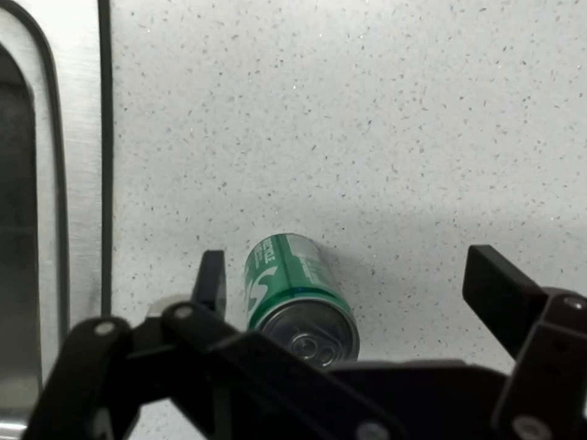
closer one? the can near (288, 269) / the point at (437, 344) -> can near (288, 269)
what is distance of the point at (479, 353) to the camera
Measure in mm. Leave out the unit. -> 360
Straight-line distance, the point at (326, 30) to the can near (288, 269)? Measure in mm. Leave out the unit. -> 152
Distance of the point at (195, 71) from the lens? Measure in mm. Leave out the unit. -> 279
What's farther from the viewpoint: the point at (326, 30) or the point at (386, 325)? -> point at (386, 325)
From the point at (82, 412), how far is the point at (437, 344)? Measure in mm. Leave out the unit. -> 317
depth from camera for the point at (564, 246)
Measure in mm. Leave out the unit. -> 342
